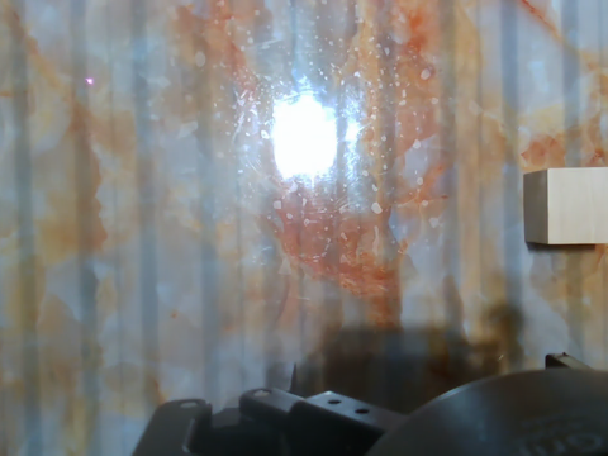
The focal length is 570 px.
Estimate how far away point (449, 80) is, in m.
0.425
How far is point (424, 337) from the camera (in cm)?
42.9
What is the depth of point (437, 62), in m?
0.424
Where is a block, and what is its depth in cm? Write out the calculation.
Location: (571, 195)
Endpoints: (572, 169), (572, 243)
Size in pixels = 243 - 169 = 74 px
Actual size ≈ 4.9 cm
Depth = focal length · actual size / size in pixels = 570 · 4.9 / 74 = 37.7 cm
